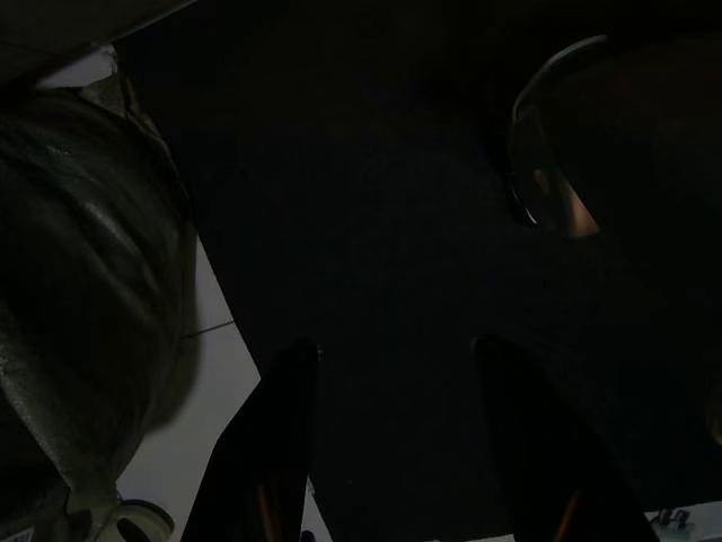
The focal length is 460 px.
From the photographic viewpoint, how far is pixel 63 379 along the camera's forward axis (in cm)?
44.7

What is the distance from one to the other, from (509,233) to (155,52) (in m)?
0.52

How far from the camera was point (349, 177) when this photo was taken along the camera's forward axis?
0.62 meters

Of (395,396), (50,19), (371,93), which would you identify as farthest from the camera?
(395,396)

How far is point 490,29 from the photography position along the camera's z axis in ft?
1.79

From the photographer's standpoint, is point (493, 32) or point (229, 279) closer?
point (493, 32)

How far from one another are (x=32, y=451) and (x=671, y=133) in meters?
0.54

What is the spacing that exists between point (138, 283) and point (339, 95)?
0.34 m

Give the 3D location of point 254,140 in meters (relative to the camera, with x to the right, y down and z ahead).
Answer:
(-0.147, -0.170, 0.620)

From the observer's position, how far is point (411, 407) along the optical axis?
707mm

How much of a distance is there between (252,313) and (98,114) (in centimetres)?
33.2

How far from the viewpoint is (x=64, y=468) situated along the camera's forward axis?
0.44m

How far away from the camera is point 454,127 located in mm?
583

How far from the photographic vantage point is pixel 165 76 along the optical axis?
611 mm

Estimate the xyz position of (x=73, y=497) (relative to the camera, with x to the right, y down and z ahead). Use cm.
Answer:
(-29.2, 23.2, 46.4)

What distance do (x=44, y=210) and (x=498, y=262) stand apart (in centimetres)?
53.9

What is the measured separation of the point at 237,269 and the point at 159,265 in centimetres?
12.2

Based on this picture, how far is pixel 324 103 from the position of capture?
1.950 ft

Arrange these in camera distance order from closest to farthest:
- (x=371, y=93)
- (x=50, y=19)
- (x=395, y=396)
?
(x=50, y=19), (x=371, y=93), (x=395, y=396)

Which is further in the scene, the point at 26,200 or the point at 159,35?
the point at 159,35

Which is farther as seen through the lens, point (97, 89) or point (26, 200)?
point (97, 89)

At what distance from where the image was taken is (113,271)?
52.7cm

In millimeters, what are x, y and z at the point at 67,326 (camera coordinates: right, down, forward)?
(-300, 60, 466)
